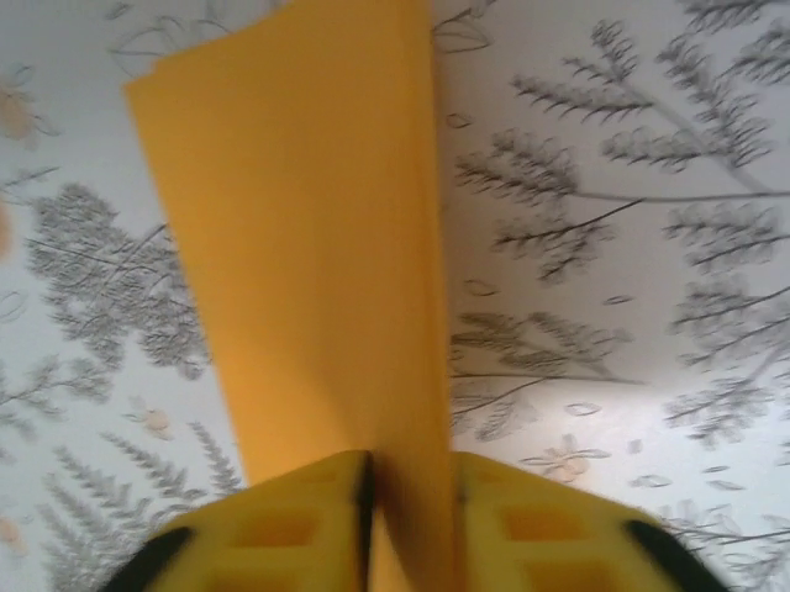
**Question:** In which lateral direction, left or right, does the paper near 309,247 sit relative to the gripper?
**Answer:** left

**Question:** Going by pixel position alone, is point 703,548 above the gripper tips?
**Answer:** no

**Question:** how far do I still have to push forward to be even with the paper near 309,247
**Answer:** 2 inches

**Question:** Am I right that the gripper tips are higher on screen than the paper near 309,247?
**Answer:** no

